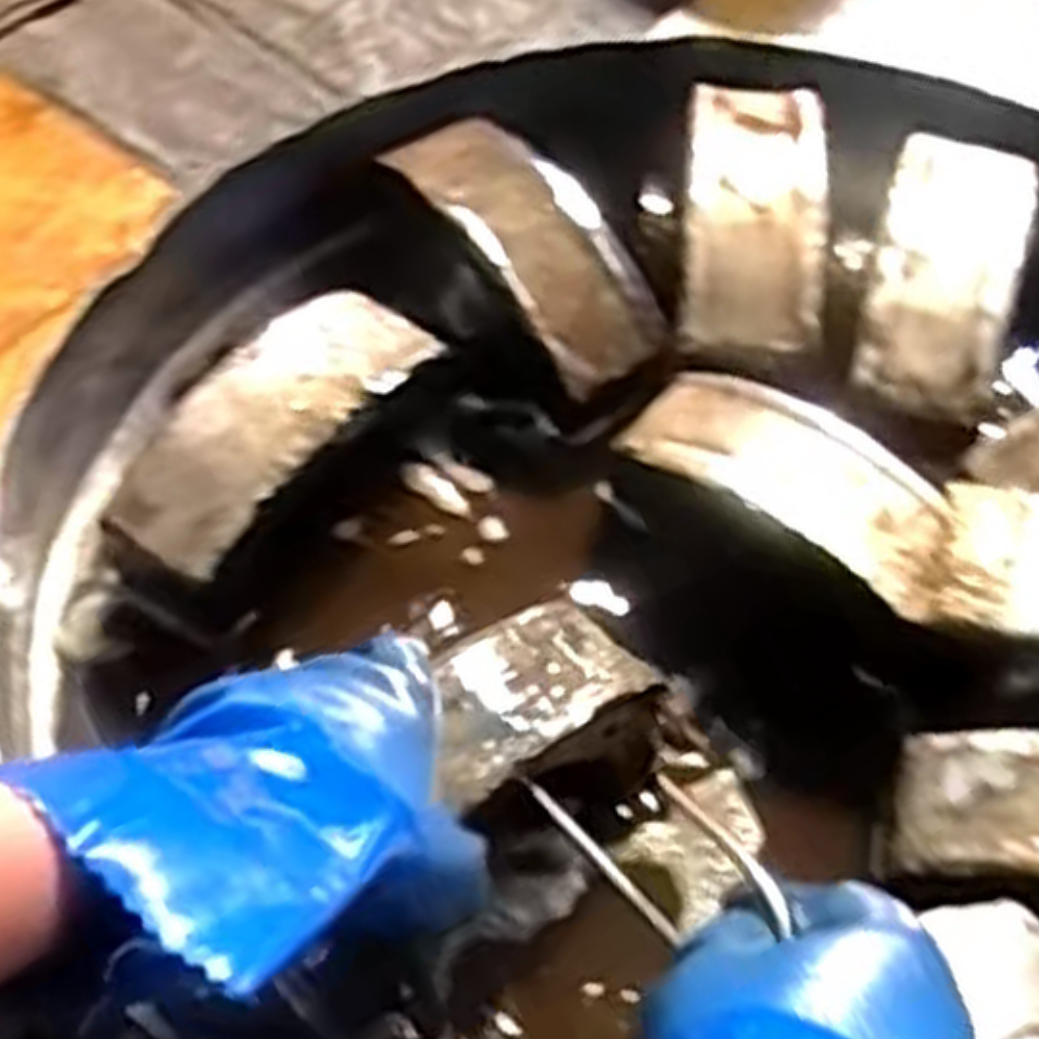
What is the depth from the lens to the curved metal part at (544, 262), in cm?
69.5
